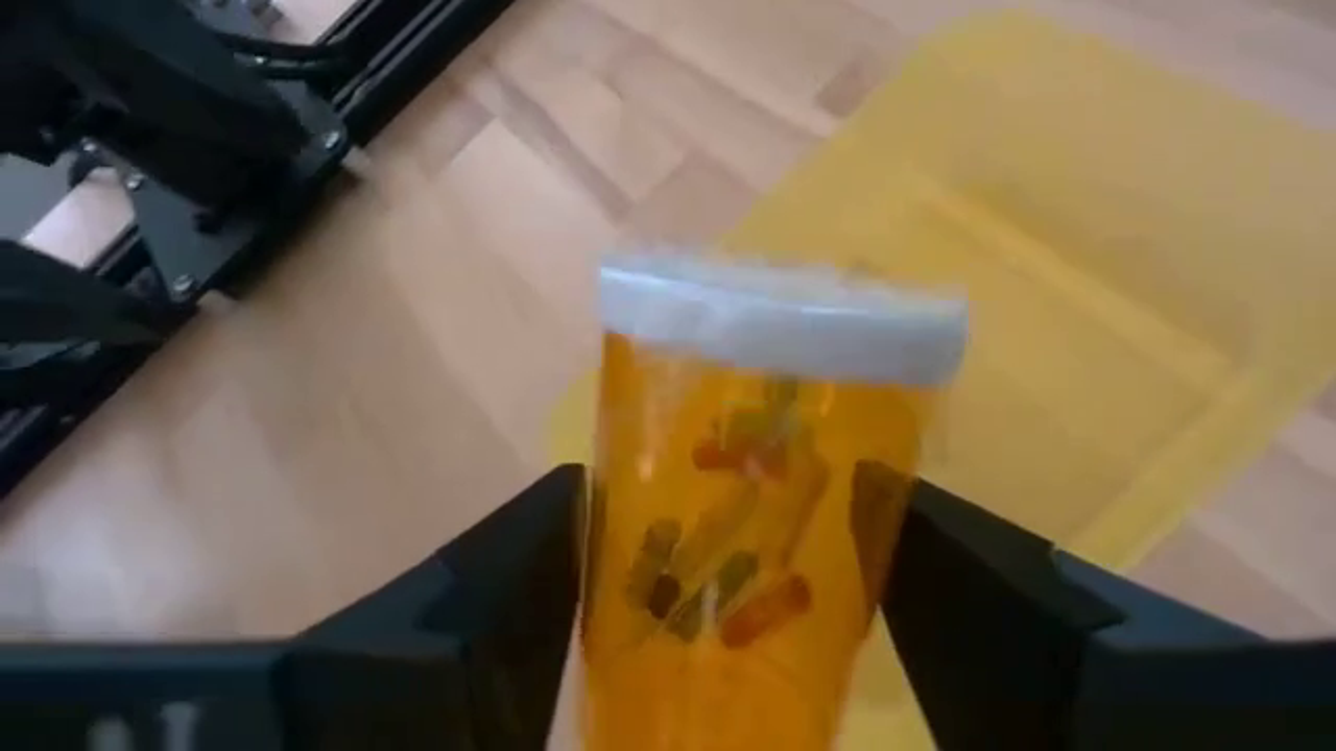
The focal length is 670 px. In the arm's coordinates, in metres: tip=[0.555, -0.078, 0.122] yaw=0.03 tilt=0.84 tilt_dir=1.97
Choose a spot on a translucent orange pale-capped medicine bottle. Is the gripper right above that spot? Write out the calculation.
Translucent orange pale-capped medicine bottle: pixel (756, 491)
Going straight down, the gripper lands at: (733, 490)
Error right in the picture ≈ 0.011 m
Error up in the picture ≈ -0.006 m
Picture right, in the arm's axes = (cos(yaw), sin(yaw)) = (cos(0.03), sin(0.03)) = (1.000, 0.030)
Picture up, in the arm's axes = (-sin(yaw), cos(yaw)) = (-0.030, 1.000)
Move = error right * picture right + error up * picture up = 0.011 * (1.000, 0.030) + (-0.006) * (-0.030, 1.000) = (0.011, -0.006) m
Goal = tip + move = (0.555, -0.078) + (0.011, -0.006) = (0.566, -0.084) m
Length of the move = sqrt(0.011^2 + (-0.006)^2) = 0.013 m
Lined up (within 0.02 m)? 0.013 < 0.02, so yes
